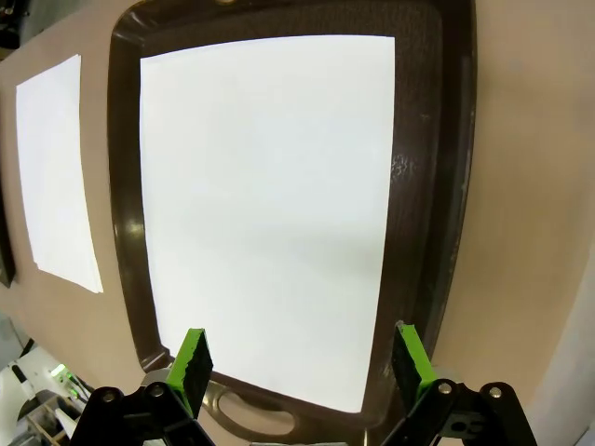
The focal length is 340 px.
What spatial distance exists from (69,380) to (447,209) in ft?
3.397

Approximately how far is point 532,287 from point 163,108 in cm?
31.7

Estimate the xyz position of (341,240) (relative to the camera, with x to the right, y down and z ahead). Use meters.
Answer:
(0.030, 0.012, 0.233)

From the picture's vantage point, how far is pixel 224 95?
23.8 centimetres

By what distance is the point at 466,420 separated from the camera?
0.079 metres

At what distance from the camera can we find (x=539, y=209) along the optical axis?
17.6 centimetres

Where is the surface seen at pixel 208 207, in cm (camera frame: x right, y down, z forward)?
(-7.3, -1.3, 26.8)

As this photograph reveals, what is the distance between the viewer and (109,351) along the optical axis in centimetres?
41.0

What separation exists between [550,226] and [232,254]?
0.238 m

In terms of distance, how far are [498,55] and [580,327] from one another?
0.199 m

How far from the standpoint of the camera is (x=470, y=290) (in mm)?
206

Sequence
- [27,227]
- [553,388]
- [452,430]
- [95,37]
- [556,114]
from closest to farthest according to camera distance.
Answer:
[452,430] < [556,114] < [553,388] < [95,37] < [27,227]

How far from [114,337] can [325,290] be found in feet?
1.057

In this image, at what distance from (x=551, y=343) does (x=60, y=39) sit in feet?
1.967

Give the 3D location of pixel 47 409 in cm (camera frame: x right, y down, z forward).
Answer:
(-270.3, 196.8, 248.2)

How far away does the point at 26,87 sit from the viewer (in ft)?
1.166

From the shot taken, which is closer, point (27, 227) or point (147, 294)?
point (147, 294)

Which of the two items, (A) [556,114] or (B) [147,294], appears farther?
(B) [147,294]

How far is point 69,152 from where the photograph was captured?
0.336 metres

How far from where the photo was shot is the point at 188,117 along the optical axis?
10.03 inches

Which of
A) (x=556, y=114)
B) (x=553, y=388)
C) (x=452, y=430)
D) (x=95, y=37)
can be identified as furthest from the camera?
(x=95, y=37)

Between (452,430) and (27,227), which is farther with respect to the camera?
(27,227)

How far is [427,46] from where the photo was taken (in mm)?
179
